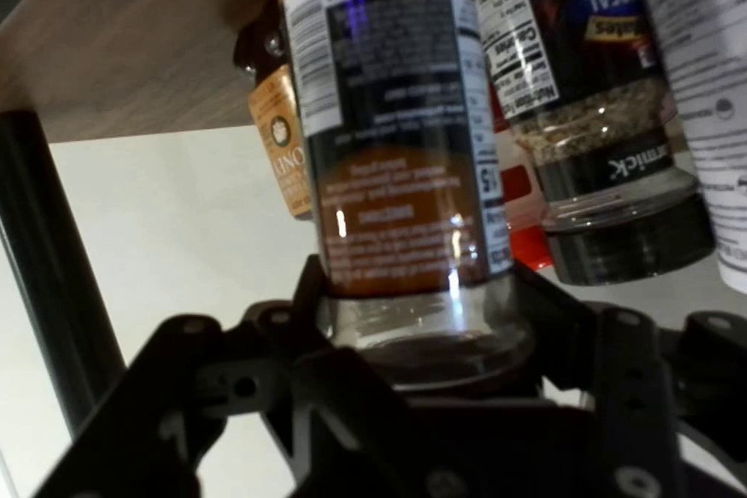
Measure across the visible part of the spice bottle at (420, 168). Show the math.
True size ≈ 4.4 cm
Edges: (311, 187), (495, 156)
Size in pixels = √((495 − 311)² + (187 − 156)²) = 187 px
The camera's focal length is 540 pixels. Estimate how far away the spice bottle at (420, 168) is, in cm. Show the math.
Distance from the camera = focal length × true size ÷ size in pixels = 540 × 4.4 ÷ 187 = 12.7 cm
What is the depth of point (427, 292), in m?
0.121
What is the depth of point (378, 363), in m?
0.124
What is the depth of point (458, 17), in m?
0.123
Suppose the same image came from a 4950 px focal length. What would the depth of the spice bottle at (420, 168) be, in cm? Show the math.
Distance from the camera = focal length × true size ÷ size in pixels = 4950 × 4.4 ÷ 187 = 116.5 cm
